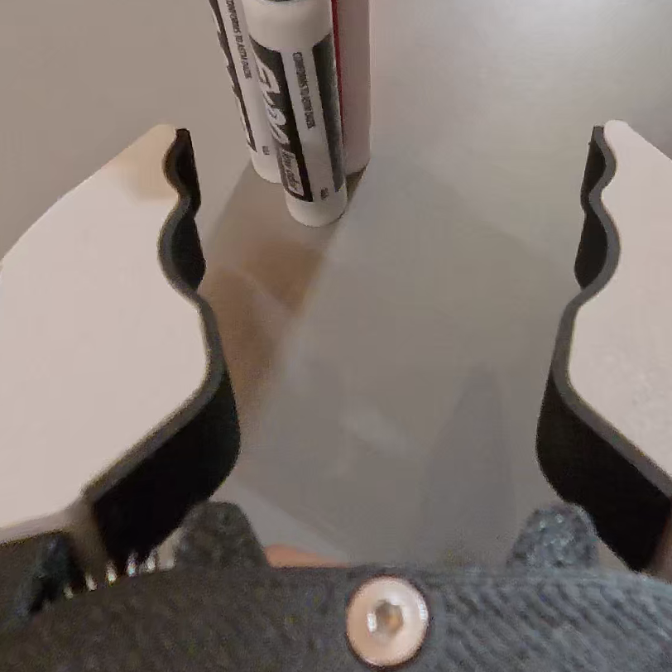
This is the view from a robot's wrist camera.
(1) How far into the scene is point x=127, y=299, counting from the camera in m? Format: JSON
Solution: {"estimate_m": 0.088}
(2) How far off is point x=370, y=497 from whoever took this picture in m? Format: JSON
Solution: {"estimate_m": 0.178}
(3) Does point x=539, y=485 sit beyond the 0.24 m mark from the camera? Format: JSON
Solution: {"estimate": false}
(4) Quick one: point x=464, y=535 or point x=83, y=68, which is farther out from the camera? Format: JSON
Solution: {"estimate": "point x=83, y=68"}
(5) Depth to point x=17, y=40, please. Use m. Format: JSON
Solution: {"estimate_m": 0.221}
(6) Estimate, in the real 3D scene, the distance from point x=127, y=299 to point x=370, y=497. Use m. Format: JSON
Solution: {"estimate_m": 0.106}
